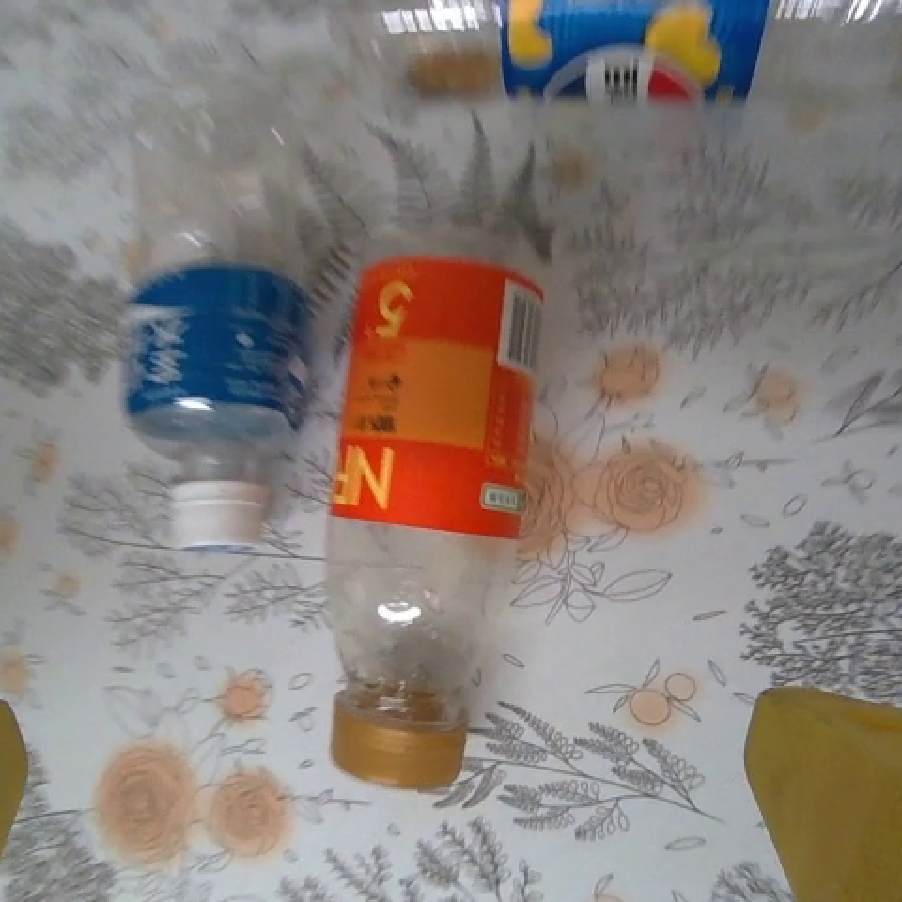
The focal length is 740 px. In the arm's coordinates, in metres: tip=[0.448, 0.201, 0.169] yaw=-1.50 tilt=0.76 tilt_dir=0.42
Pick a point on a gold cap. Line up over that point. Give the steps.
Gold cap: pixel (399, 746)
Where the gripper would land: (529, 679)
Offset right in the image ≈ -0.032 m
Offset up in the image ≈ -0.017 m
Image right, in the arm's axes = (cos(yaw), sin(yaw)) = (cos(-1.50), sin(-1.50)) = (0.071, -0.997)
Image up, in the arm's axes = (-sin(yaw), cos(yaw)) = (0.997, 0.071)
Move = offset right × image right + offset up × image up = -0.032 × (0.071, -0.997) + (-0.017) × (0.997, 0.071) = (-0.019, 0.031) m
Target = tip + move = (0.448, 0.201) + (-0.019, 0.031) = (0.429, 0.232) m
Distance to move = √((-0.019)² + 0.031²) = 0.036 m
Lined up before the move (within 0.02 m)? 0.036 ≥ 0.02, so no
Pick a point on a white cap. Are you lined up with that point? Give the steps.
White cap: pixel (218, 513)
Where the gripper would land: (529, 679)
Offset right in the image ≈ -0.089 m
Offset up in the image ≈ 0.052 m
Image right, in the arm's axes = (cos(yaw), sin(yaw)) = (cos(-1.50), sin(-1.50)) = (0.071, -0.997)
Image up, in the arm's axes = (-sin(yaw), cos(yaw)) = (0.997, 0.071)
Move = offset right × image right + offset up × image up = -0.089 × (0.071, -0.997) + 0.052 × (0.997, 0.071) = (0.046, 0.092) m
Target = tip + move = (0.448, 0.201) + (0.046, 0.092) = (0.494, 0.293) m
Distance to move = √(0.046² + 0.092²) = 0.103 m
Lined up (within 0.02 m)? 0.103 ≥ 0.02, so no
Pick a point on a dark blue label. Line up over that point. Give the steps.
Dark blue label: pixel (634, 40)
Where the gripper would land: (529, 679)
Offset right in the image ≈ 0.051 m
Offset up in the image ≈ 0.186 m
Image right, in the arm's axes = (cos(yaw), sin(yaw)) = (cos(-1.50), sin(-1.50)) = (0.071, -0.997)
Image up, in the arm's axes = (-sin(yaw), cos(yaw)) = (0.997, 0.071)
Move = offset right × image right + offset up × image up = 0.051 × (0.071, -0.997) + 0.186 × (0.997, 0.071) = (0.189, -0.038) m
Target = tip + move = (0.448, 0.201) + (0.189, -0.038) = (0.637, 0.163) m
Distance to move = √(0.189² + (-0.038)²) = 0.193 m
Lined up before the move (within 0.02 m)? 0.193 ≥ 0.02, so no
